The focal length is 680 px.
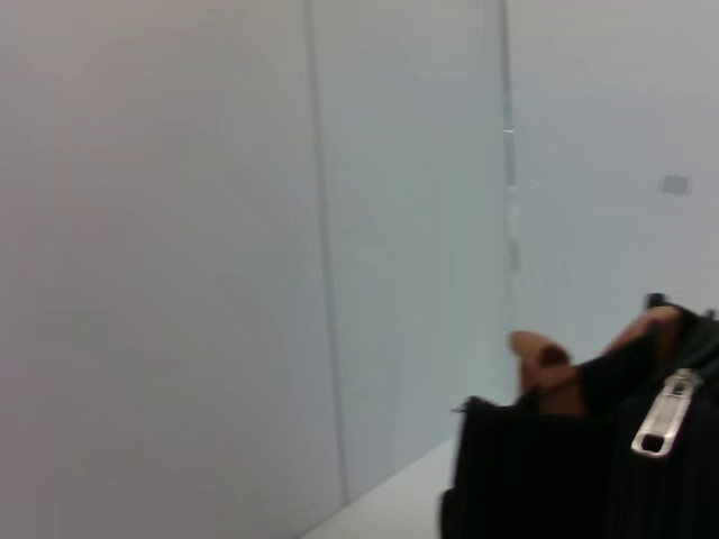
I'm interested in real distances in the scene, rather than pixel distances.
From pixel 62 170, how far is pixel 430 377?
451mm

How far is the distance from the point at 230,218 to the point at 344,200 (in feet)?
0.46

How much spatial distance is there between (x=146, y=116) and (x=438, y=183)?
0.38 meters

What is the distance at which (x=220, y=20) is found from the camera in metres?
0.49

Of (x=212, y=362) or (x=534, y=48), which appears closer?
(x=212, y=362)

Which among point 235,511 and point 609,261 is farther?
point 609,261

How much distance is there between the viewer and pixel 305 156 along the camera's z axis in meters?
0.56

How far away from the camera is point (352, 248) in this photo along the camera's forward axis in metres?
0.62

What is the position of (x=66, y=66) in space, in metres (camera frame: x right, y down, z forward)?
(-0.161, -0.117, 0.391)

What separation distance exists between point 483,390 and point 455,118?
1.062ft

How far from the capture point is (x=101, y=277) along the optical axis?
408mm

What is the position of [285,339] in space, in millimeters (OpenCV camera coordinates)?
(-52, 53, 541)

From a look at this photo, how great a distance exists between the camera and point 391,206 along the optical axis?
667 millimetres

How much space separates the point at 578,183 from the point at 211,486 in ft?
1.91

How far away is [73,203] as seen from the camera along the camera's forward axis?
1.291 feet

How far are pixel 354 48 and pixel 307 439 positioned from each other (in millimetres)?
346

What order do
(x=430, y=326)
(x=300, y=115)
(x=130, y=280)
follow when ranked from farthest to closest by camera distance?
(x=430, y=326) > (x=300, y=115) > (x=130, y=280)

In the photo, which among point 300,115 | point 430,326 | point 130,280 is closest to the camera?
point 130,280

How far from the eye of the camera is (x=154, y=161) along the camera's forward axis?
44.0 centimetres

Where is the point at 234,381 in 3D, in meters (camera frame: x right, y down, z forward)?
(-0.085, 0.079, 0.496)

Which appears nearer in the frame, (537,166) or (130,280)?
(130,280)

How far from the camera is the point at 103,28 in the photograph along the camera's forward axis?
411mm

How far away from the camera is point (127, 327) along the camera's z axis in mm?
423
